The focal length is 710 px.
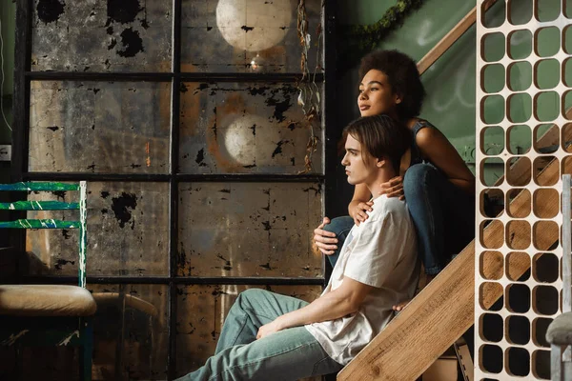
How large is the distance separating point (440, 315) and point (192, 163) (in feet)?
5.77

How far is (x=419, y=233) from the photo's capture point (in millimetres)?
2252

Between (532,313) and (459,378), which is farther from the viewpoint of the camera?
(459,378)

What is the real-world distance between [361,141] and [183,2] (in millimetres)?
1637

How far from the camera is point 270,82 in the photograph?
356 centimetres

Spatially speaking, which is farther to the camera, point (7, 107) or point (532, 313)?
point (7, 107)

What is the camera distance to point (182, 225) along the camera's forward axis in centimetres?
354

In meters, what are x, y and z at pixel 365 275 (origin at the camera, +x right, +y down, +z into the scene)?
(0.24, 0.26, 2.15)

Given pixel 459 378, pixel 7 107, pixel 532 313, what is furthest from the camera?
pixel 7 107

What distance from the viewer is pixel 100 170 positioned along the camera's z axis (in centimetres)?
355

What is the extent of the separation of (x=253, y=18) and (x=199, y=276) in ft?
4.34

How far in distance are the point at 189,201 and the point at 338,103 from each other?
92 cm

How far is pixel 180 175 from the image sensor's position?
353cm

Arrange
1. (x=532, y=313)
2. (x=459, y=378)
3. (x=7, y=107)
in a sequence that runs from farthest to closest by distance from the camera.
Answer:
(x=7, y=107), (x=459, y=378), (x=532, y=313)

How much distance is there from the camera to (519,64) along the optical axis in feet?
12.0

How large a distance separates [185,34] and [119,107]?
495 millimetres

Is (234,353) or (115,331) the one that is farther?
(115,331)

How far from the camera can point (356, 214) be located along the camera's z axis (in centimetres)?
235

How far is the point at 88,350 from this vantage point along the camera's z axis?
2.73 meters

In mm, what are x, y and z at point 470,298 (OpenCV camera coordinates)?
(565, 331, 2160)

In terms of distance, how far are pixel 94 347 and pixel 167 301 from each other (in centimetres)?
42

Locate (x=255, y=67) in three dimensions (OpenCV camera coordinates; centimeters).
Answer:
(-15, -62, 356)

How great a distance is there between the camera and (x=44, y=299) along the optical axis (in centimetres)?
264
